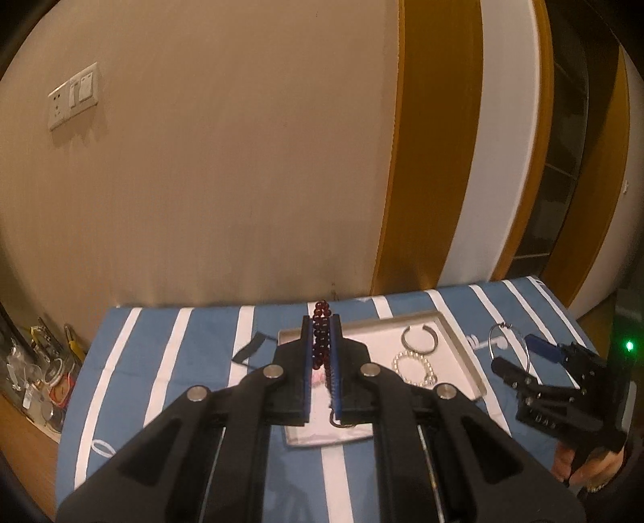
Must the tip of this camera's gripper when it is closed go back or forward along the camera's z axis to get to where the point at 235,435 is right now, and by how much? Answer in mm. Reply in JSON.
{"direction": "back", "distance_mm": 83}

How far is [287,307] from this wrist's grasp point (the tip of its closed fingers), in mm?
344

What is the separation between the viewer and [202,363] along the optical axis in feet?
1.138

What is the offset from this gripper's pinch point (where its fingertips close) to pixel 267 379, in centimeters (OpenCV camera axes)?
(-1.7, 0.3, -5.8)

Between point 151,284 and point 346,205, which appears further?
point 151,284

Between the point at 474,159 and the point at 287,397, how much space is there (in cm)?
48.8

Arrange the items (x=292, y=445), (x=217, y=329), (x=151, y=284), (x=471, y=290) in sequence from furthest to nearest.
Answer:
(x=471, y=290), (x=151, y=284), (x=217, y=329), (x=292, y=445)

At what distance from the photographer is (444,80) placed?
0.909ft

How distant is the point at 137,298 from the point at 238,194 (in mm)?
376

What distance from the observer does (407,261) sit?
480mm

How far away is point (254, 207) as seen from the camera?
395 millimetres

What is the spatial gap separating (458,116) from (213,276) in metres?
0.546

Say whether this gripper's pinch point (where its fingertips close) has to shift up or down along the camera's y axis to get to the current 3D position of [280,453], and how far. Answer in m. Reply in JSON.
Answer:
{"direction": "down", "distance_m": 0.208}

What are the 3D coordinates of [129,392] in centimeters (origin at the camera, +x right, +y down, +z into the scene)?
(-31.4, 21.4, 27.2)

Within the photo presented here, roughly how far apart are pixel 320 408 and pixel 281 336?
133 millimetres

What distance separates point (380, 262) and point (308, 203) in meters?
0.181

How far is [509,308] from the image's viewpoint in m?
0.458

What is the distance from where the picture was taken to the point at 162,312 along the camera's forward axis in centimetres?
42.8

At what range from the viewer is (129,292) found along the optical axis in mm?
456

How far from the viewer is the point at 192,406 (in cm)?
5.6

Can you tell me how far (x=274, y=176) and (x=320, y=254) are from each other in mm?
171

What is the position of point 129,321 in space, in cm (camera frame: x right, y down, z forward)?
(-40.4, 12.3, 39.5)

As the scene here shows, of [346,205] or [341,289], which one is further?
[341,289]

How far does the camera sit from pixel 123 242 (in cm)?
38.3

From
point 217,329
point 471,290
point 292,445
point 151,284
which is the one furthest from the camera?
point 471,290

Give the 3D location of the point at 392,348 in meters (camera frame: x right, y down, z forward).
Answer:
(0.120, 0.144, 0.388)

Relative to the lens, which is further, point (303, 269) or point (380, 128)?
point (303, 269)
